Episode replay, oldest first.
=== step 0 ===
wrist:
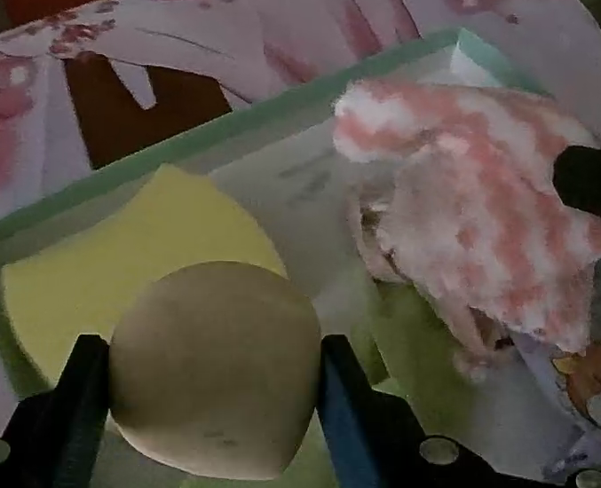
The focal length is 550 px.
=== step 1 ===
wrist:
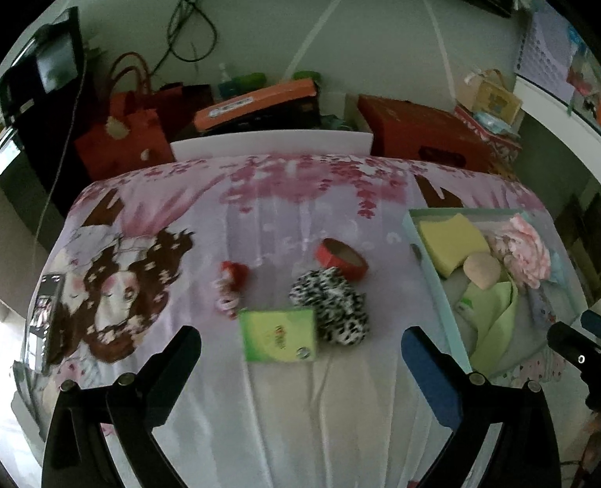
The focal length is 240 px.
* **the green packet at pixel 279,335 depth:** 18.5 centimetres.
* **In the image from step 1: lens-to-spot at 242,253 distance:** 27.6 centimetres.
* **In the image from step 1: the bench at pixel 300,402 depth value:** 17.5 centimetres.
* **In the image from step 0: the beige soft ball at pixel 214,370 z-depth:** 10.9 centimetres.
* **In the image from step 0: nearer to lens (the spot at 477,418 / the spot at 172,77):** The spot at 477,418.
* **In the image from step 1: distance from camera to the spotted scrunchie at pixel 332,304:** 20.1 centimetres.
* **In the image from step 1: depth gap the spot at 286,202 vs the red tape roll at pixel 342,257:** 9.9 centimetres.
